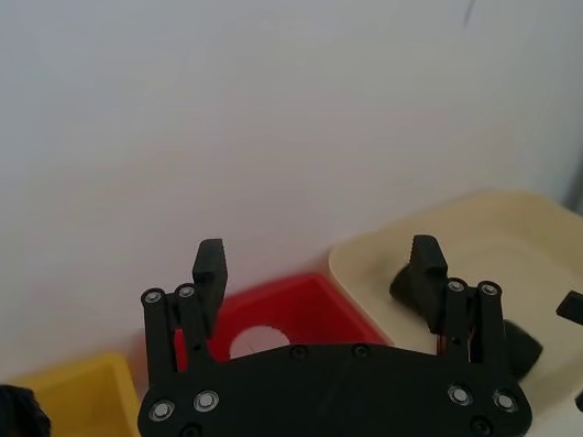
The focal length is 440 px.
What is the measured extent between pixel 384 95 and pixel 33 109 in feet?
0.968

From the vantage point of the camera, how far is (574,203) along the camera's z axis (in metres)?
0.800

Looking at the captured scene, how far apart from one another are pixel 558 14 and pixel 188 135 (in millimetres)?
471

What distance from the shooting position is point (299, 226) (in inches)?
17.37

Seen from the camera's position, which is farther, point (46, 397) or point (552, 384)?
point (552, 384)

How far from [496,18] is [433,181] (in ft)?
0.624

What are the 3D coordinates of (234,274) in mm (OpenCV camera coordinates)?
(-55, 54, 424)

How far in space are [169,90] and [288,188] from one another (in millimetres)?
145

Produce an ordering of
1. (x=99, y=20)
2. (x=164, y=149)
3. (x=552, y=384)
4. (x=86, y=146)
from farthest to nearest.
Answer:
(x=552, y=384)
(x=164, y=149)
(x=86, y=146)
(x=99, y=20)

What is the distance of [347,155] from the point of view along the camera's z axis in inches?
16.95

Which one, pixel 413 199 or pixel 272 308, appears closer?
pixel 272 308

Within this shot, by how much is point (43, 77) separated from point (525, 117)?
560 millimetres

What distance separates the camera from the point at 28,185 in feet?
0.948

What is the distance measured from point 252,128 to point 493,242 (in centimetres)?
42.8

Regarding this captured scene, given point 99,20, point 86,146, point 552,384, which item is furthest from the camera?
point 552,384

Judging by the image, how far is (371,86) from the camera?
0.406 metres

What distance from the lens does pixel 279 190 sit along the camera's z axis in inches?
15.99

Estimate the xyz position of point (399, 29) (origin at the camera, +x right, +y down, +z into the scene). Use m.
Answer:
(0.099, -0.173, 0.391)

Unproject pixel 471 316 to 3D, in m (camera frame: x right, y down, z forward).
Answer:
(0.059, 0.032, 0.139)

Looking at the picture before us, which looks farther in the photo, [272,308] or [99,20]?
[272,308]

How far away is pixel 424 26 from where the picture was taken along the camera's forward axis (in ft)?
1.332

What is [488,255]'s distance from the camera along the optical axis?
1.944 feet

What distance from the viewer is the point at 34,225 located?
11.93 inches
